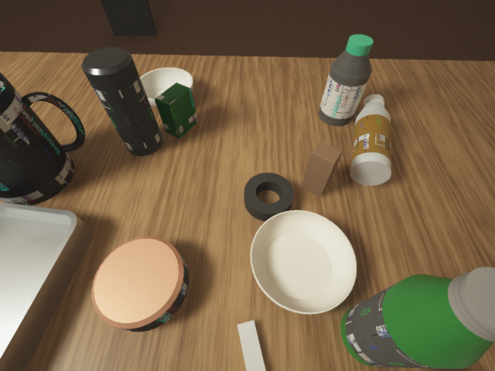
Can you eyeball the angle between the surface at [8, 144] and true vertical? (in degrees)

1°

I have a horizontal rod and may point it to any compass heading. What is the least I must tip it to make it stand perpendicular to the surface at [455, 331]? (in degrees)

21°

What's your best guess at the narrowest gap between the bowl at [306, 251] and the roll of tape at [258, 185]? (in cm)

0.6 cm

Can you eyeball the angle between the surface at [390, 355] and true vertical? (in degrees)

0°

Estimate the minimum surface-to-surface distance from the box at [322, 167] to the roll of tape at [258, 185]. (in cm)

1.9 cm

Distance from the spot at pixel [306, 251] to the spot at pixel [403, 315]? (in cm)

13.9 cm

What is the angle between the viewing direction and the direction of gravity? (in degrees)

35°

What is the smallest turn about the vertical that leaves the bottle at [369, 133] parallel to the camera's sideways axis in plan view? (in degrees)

73°

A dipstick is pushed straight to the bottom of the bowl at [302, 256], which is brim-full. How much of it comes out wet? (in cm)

2.4 cm

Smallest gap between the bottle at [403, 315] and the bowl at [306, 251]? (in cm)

1.0 cm

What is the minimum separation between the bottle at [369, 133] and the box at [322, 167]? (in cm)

2.7 cm

